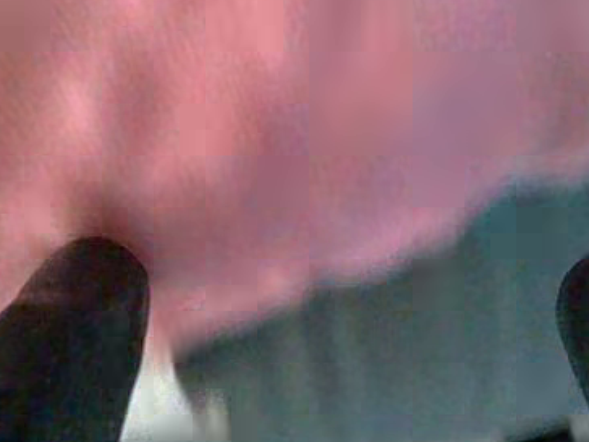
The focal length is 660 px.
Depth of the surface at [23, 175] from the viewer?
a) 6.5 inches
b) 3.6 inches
b
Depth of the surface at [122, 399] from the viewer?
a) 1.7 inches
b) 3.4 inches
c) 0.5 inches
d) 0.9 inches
b
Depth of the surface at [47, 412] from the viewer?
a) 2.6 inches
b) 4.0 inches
a
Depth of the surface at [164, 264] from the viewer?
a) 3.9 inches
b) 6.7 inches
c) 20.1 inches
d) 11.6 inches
a
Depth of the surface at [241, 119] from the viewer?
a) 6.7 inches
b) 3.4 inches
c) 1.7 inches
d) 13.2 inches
b
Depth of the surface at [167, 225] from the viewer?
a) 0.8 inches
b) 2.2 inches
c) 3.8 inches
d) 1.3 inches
c
